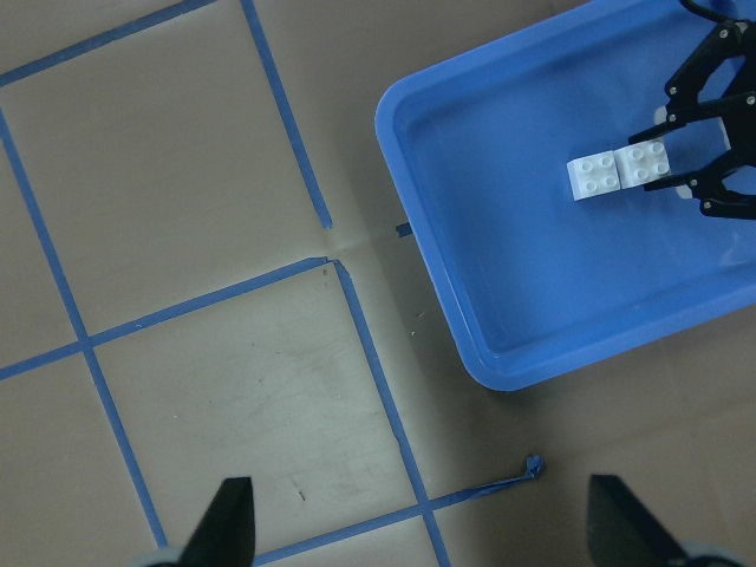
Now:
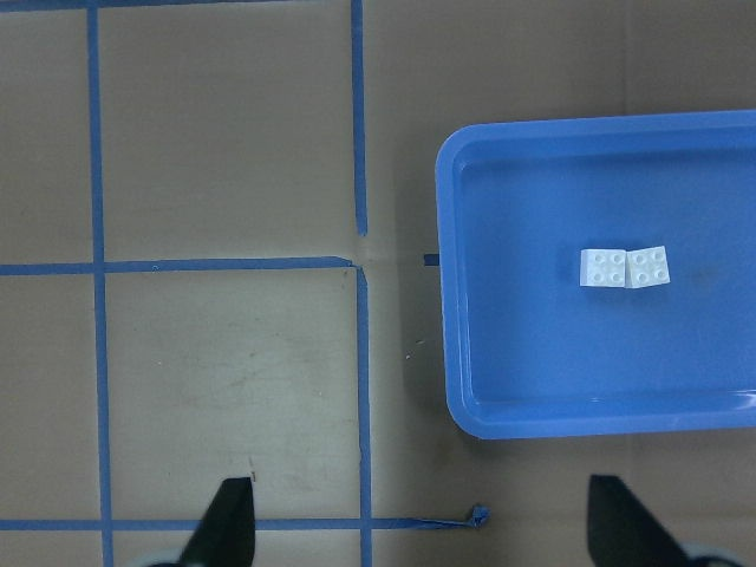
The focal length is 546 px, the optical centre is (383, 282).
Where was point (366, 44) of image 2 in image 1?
[268, 33]
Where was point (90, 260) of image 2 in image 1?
[75, 339]
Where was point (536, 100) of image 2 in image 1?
[458, 32]
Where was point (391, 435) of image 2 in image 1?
[422, 414]
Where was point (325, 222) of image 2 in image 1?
[287, 227]
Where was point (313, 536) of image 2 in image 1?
[379, 535]
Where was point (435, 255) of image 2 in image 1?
[406, 224]
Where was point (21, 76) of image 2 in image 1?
out of view
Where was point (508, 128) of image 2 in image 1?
[436, 70]
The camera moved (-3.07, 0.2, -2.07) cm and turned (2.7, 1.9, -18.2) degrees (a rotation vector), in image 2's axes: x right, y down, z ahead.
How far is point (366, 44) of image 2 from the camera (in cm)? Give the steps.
Same point in image 1: (268, 33)
Lens distortion: small
Corrected for the turn = (268, 33) rotated by (-2.7, -1.9, 18.2) degrees = (330, 36)
Parallax in x = 330 − 366 = -36 px
Pixels from centre = 330 − 383 = -53 px
Depth = (focal length × move right − pixels from centre × move ahead) / parallax = (546 × (-3.07) − (-53) × (-2.07)) / (-36) = (-1676.22 − 109.71) / (-36) = -1785.93 / (-36) = 49.6 cm
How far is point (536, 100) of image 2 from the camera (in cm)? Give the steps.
Same point in image 1: (458, 32)
Lens distortion: small
Corrected for the turn = (458, 32) rotated by (-2.7, -1.9, 18.2) degrees = (507, 95)
Parallax in x = 507 − 536 = -29 px
Pixels from centre = 507 − 383 = 124 px
Depth = (focal length × move right − pixels from centre × move ahead) / parallax = (546 × (-3.07) − 124 × (-2.07)) / (-29) = (-1676.22 − (-256.68)) / (-29) = -1419.54 / (-29) = 48.9 cm
